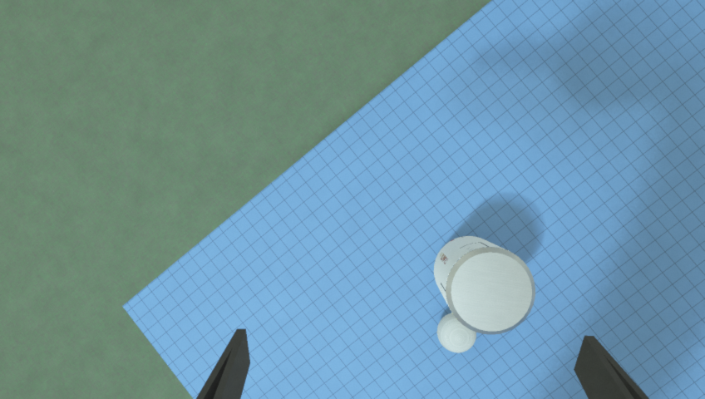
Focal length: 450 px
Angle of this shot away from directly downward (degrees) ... 5
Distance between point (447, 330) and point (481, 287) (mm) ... 97
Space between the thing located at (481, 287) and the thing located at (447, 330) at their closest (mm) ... 7
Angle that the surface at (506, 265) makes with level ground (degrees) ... 0
